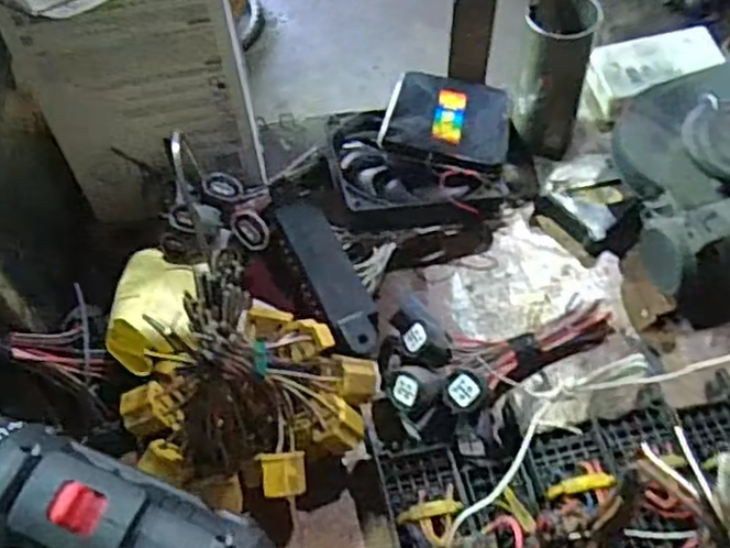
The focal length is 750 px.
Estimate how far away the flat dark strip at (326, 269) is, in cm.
52.4
